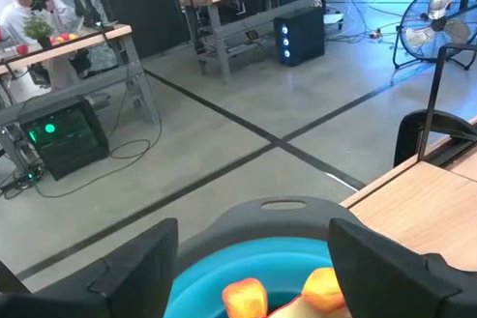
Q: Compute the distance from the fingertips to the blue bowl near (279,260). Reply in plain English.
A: Straight-line range from the fingertips to the blue bowl near (279,260): 5.2 inches.
